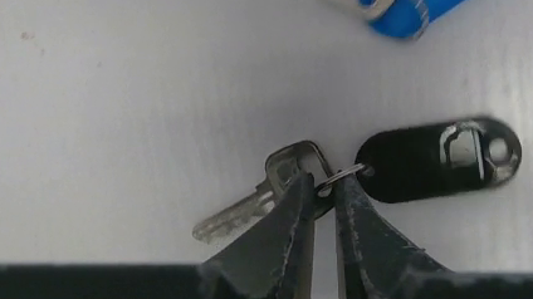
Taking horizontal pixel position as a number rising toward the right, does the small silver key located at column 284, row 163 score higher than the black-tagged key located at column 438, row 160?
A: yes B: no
B
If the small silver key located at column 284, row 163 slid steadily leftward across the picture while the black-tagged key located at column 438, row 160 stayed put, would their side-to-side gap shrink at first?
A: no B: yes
A
